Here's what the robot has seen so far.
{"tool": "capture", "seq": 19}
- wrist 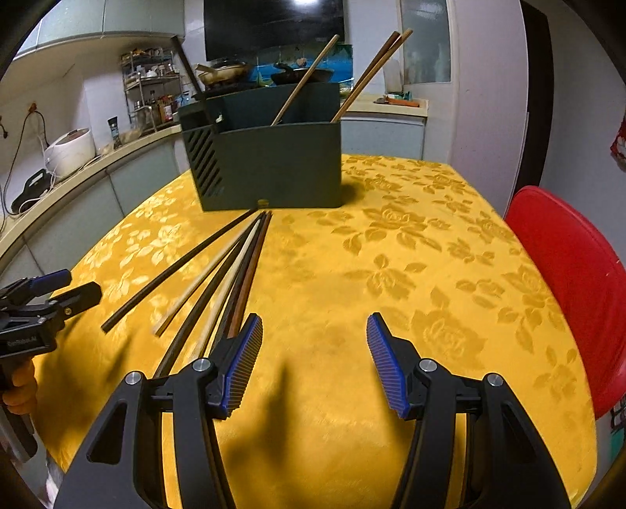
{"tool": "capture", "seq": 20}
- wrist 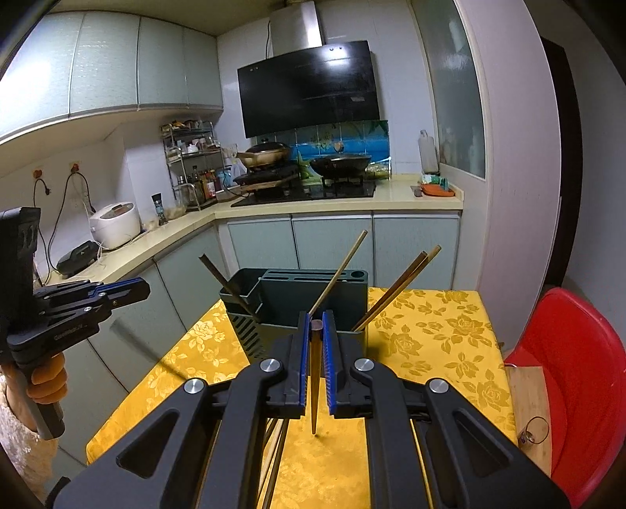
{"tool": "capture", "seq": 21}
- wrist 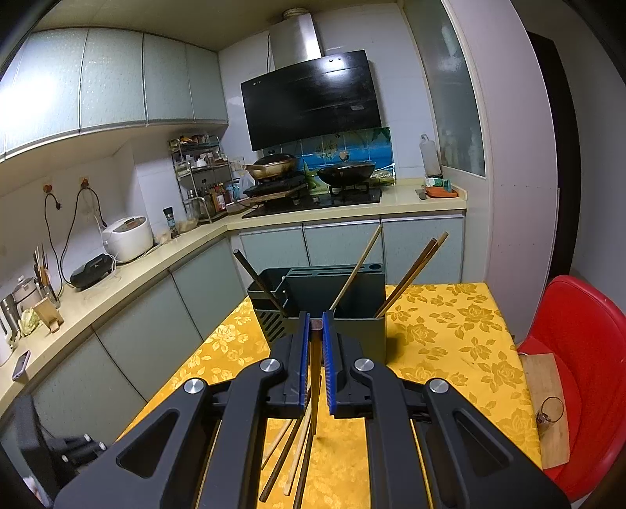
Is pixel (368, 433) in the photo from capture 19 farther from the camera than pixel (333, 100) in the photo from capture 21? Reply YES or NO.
NO
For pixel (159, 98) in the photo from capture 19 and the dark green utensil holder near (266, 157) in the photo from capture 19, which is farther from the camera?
Pixel (159, 98) in the photo from capture 19
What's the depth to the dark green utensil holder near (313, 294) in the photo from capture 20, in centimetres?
34.0cm
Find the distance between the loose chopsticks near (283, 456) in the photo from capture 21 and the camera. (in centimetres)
24.4cm
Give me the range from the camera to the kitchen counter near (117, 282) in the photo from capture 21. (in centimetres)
72.0cm
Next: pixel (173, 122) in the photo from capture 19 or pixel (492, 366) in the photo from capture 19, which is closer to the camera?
Pixel (492, 366) in the photo from capture 19
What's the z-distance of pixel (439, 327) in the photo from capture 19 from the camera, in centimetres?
16.1cm
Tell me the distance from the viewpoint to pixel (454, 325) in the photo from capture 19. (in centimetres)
16.0cm
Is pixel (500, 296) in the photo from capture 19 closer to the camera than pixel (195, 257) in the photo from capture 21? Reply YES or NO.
YES
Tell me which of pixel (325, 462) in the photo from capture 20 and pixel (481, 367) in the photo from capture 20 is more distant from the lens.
Pixel (481, 367) in the photo from capture 20
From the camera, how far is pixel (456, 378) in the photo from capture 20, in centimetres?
30.5cm
